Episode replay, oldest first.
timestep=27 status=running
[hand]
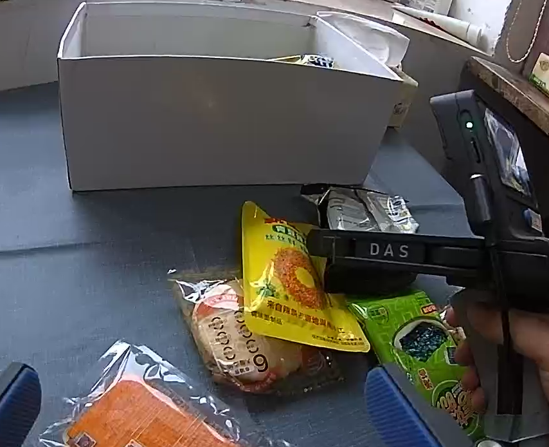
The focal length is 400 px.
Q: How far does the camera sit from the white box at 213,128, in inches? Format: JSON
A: {"answer_in": 12}
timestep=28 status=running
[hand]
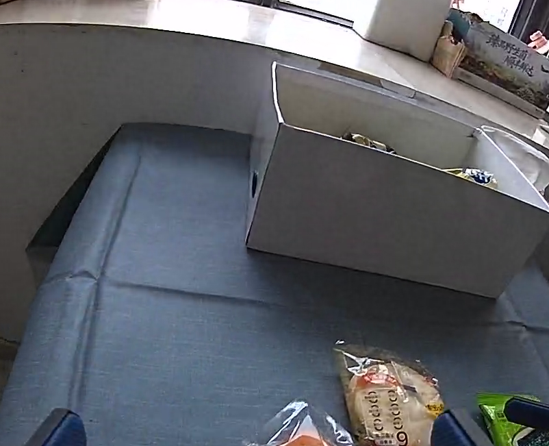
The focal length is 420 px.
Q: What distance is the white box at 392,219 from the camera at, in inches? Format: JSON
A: {"answer_in": 14}
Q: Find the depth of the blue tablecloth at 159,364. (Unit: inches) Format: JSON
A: {"answer_in": 10}
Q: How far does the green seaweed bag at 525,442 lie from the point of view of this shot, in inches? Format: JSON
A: {"answer_in": 10}
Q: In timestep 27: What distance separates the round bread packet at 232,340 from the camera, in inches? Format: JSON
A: {"answer_in": 9}
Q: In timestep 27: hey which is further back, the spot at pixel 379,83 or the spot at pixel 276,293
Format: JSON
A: {"answer": "spot at pixel 379,83"}
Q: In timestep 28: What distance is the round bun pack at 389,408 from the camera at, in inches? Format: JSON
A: {"answer_in": 10}
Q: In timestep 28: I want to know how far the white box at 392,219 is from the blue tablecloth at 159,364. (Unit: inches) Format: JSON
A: {"answer_in": 9}
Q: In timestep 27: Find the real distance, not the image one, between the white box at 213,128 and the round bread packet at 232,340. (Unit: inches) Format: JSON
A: {"answer_in": 7}
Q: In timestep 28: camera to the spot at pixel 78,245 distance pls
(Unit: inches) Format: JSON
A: {"answer_in": 13}
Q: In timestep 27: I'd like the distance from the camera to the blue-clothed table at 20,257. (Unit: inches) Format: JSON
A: {"answer_in": 10}
